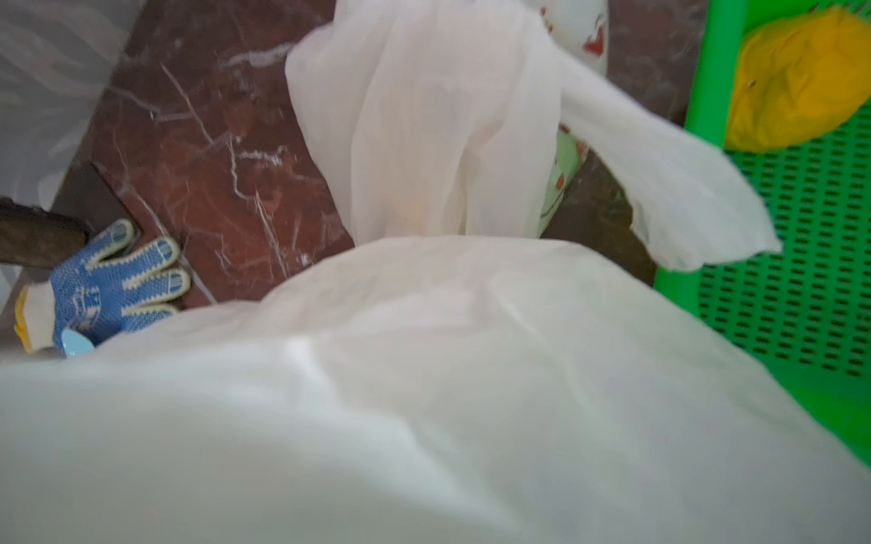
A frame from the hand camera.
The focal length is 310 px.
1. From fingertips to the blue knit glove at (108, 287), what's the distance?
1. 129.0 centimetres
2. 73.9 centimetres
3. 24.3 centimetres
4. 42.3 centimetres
4. 42.3 centimetres
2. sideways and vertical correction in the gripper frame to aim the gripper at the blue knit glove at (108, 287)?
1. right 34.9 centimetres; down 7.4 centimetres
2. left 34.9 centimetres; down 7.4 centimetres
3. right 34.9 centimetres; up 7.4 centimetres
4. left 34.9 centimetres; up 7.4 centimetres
2. left 34.9 centimetres; down 7.4 centimetres
